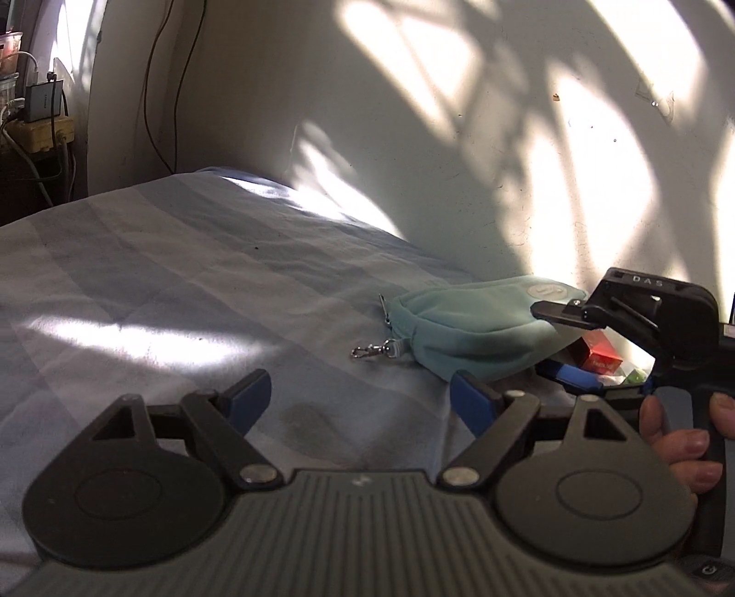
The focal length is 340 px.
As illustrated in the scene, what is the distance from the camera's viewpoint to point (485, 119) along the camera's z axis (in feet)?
1.011

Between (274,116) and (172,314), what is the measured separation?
31.5 cm

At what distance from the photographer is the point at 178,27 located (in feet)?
1.127

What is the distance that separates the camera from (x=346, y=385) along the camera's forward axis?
18.8 centimetres

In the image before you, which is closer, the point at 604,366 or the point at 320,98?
the point at 604,366

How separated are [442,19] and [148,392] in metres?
0.411

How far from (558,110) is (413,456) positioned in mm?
344

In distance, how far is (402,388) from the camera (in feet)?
0.649

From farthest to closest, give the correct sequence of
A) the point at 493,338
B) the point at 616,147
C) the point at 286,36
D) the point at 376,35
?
the point at 286,36 → the point at 376,35 → the point at 616,147 → the point at 493,338

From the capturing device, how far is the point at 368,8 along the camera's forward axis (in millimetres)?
286

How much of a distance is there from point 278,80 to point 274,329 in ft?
1.101

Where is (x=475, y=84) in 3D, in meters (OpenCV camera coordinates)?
(0.121, -0.220, 0.294)

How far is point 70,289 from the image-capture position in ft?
0.558

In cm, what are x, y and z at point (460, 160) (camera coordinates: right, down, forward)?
(11.0, -14.6, 34.0)

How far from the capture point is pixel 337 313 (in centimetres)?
24.0

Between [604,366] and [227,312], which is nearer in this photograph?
[227,312]

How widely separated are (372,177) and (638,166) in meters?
0.312

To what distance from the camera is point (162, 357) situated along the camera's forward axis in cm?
16.1

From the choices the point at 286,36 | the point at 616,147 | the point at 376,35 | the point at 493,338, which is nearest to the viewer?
the point at 493,338

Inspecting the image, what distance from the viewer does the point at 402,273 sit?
324mm

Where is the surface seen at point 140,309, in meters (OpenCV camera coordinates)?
(-0.135, 0.009, 0.182)

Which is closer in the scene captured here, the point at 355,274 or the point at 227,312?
the point at 227,312

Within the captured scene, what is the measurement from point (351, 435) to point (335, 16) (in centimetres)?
41.9
